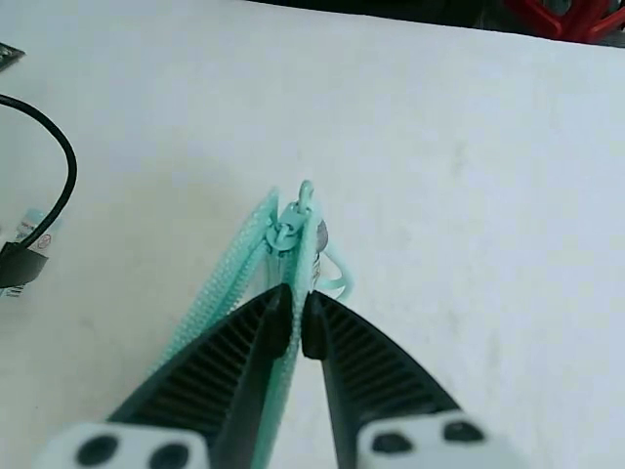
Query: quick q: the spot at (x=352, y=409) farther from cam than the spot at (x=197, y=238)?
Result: no
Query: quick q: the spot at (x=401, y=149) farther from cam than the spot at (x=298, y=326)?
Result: yes
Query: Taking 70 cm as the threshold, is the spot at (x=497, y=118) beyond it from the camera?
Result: no
